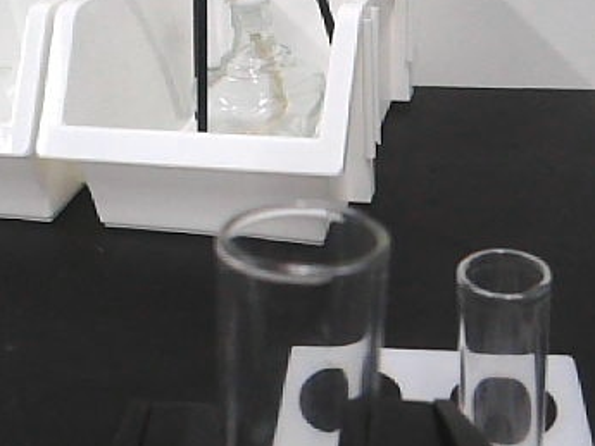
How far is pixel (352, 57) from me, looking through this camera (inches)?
It's about 15.1in away.
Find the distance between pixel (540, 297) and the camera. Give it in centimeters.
I'd estimate 13.9cm.
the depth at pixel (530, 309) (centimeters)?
About 13.8cm.
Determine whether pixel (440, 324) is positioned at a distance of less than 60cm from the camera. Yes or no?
Yes
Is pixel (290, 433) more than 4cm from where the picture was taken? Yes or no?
Yes
